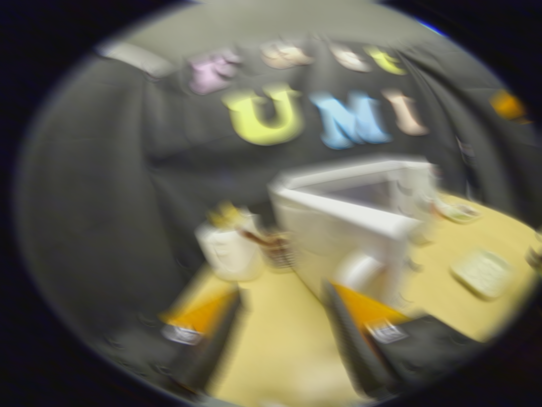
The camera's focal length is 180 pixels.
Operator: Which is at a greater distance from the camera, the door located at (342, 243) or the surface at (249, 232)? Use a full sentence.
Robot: Looking at the door located at (342, 243) and the surface at (249, 232), the one further back is the surface at (249, 232).
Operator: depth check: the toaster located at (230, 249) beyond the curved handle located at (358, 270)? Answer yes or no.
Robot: yes
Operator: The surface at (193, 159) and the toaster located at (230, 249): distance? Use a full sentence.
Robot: As the crow flies, the surface at (193, 159) to the toaster located at (230, 249) is 57.8 cm.
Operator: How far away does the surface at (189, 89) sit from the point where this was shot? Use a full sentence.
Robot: The estimated depth of the surface at (189, 89) from the camera is 77.5 cm.
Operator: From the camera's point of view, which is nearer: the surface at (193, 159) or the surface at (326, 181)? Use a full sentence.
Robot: Comparing the surface at (193, 159) with the surface at (326, 181), the nearer to the camera is the surface at (326, 181).
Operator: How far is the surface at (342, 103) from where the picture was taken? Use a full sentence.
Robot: The depth of the surface at (342, 103) is 77.1 cm.
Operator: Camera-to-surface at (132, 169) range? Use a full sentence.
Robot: Measured from the camera, the surface at (132, 169) is 67.2 cm away.
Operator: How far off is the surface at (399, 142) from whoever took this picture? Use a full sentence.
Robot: The surface at (399, 142) appears at a camera distance of 76.9 cm.
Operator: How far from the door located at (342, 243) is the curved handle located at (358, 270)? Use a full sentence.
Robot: Taking depth into account, the curved handle located at (358, 270) and the door located at (342, 243) are 5.4 cm apart.
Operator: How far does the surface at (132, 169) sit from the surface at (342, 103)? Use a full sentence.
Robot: distance from the surface at (342, 103) to the surface at (132, 169) is roughly 113.3 cm
